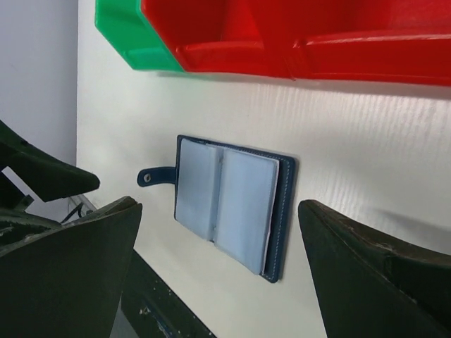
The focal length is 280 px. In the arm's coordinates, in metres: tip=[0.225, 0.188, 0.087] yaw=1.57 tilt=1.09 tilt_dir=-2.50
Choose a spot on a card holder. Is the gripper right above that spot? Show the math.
Card holder: pixel (234, 189)
Where the gripper would land: (303, 187)
Offset right in the image ≈ -0.066 m
Offset up in the image ≈ -0.009 m
Image right, in the arm's axes = (cos(yaw), sin(yaw)) = (cos(1.57), sin(1.57)) = (0.001, 1.000)
Image up, in the arm's axes = (-sin(yaw), cos(yaw)) = (-1.000, 0.001)
Move = offset right × image right + offset up × image up = -0.066 × (0.001, 1.000) + (-0.009) × (-1.000, 0.001) = (0.009, -0.066) m
New position = tip + move = (0.225, 0.188) + (0.009, -0.066) = (0.234, 0.122) m
Distance to move = √(0.009² + (-0.066)²) = 0.067 m
Lined up (within 0.02 m)? 0.067 ≥ 0.02, so no
